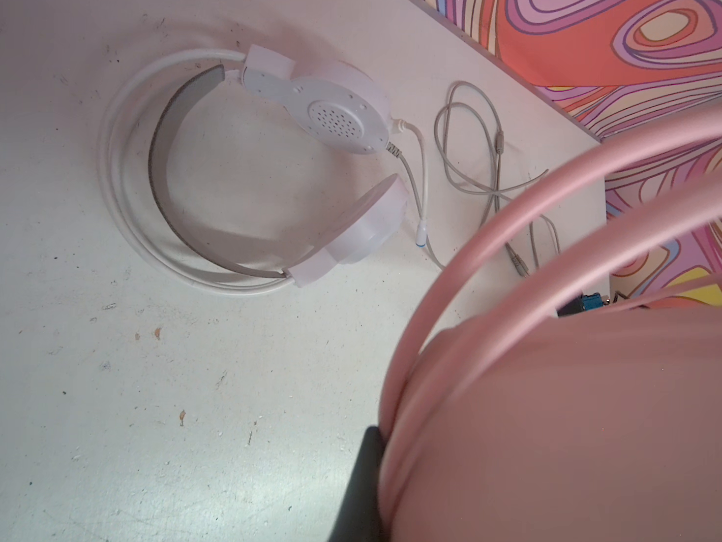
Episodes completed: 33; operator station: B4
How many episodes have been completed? 33 episodes
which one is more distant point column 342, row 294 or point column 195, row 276 point column 342, row 294
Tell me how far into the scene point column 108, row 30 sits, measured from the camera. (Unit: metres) 0.259 meters
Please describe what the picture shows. A pale headset and a looped grey cable lie on a marked, light-coloured surface beside a colourful swirling pattern, with a large pink object and pink tubes in the foreground at the right.
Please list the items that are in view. Headset, grey cable, pink tubing, pale tabletop, colourful patterned fabric
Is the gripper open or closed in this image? It cannot be determined clearly, as the gripper's jaws are not fully visible.
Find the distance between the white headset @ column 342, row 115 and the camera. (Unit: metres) 0.283 meters
